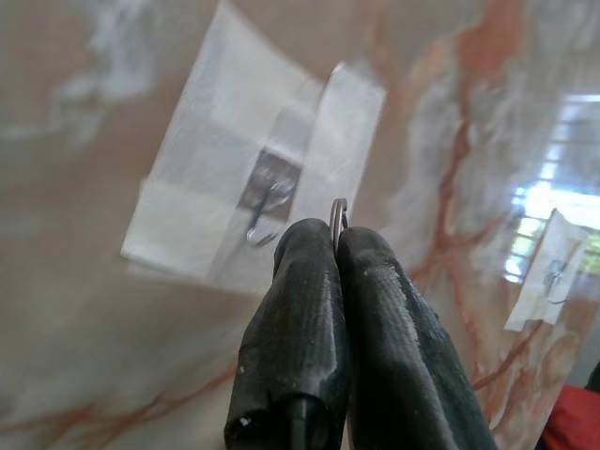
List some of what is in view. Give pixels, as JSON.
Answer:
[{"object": "thin key ring", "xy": [336, 213]}]

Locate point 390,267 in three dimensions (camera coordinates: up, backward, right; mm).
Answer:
(-8, -71, 17)

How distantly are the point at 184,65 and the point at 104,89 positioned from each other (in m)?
0.024

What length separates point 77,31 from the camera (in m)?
0.098

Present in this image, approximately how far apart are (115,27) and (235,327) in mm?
111

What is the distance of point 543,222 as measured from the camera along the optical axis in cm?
29.7

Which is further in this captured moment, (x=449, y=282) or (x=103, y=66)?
(x=449, y=282)

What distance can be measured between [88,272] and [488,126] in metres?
0.216

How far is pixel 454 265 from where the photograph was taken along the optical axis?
242 millimetres

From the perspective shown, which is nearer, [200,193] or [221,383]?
[200,193]

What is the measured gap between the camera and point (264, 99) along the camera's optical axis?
0.438 ft

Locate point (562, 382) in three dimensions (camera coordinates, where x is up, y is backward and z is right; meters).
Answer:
(-0.185, -0.445, 0.308)

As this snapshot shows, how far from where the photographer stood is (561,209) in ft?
1.015

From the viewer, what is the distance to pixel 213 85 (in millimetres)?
122

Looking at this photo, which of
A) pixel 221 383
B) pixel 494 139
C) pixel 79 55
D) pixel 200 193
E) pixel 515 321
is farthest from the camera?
pixel 515 321

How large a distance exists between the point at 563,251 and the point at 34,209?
1.276ft

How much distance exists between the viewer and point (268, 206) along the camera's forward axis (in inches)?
5.78

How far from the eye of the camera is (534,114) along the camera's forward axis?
24.5 cm
